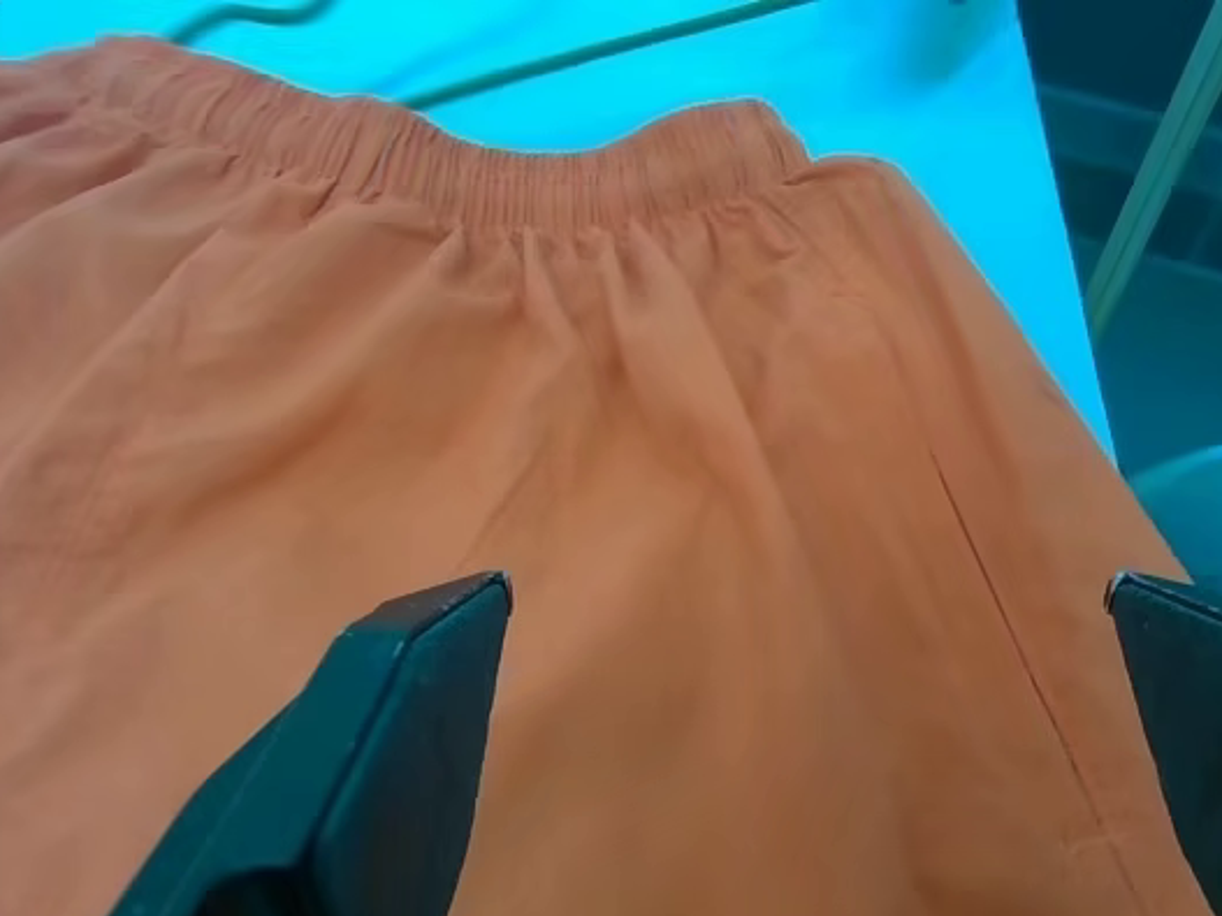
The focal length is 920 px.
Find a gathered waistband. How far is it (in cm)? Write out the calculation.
Pixel: (713, 151)
Edge pixels: (126, 112), (779, 180)
Apparent size = sqrt((779 - 126)**2 + (180 - 112)**2) = 657 px
Real size ~ 19.8 cm
Depth = focal length * real size / apparent size = 920 * 19.8 / 657 = 27.7 cm
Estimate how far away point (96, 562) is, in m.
0.200
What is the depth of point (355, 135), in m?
0.270
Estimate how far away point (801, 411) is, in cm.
21.1
